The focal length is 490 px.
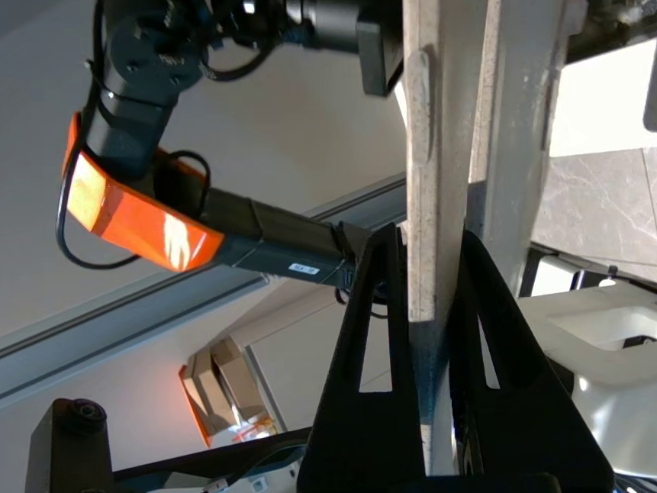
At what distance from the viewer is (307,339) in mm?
2288

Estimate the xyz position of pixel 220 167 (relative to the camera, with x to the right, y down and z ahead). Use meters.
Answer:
(-0.153, -0.114, 0.724)

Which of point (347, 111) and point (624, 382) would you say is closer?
point (624, 382)

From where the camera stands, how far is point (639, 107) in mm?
453

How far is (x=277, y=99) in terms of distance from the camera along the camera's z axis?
713 millimetres

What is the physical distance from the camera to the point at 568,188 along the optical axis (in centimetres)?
164.0

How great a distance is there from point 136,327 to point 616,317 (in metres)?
0.612

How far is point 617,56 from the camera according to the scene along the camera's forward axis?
0.464m

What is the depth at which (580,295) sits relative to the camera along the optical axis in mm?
478

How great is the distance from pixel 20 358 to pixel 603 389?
27.21 inches

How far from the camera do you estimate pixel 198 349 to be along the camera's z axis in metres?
2.355

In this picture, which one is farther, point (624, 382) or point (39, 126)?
point (39, 126)

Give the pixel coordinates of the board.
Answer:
[430, 169]

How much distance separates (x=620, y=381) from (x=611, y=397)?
0.046 feet

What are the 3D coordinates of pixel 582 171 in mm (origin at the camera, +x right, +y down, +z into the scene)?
(847, -252, 1565)

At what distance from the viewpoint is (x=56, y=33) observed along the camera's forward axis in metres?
0.629

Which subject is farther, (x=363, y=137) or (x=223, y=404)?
(x=223, y=404)

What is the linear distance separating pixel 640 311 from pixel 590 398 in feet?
0.648
